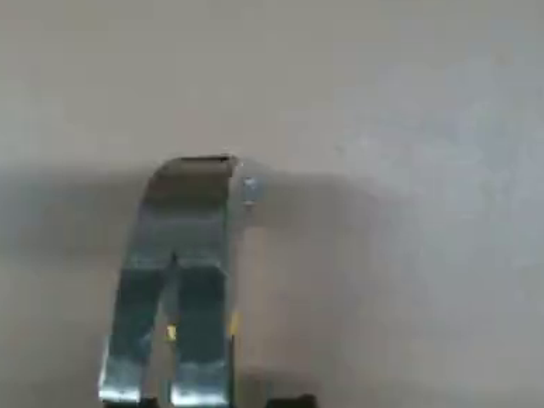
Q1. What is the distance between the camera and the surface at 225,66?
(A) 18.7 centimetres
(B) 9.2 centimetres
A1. (A)

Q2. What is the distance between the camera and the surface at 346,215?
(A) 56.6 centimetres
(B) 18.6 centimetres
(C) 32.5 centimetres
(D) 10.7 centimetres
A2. (B)

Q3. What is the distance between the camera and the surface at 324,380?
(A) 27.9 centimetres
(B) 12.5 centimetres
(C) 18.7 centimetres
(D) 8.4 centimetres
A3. (C)

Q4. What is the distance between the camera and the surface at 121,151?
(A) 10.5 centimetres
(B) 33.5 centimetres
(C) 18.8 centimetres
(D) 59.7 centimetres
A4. (C)

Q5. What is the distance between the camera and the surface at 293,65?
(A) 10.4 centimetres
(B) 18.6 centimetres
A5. (B)

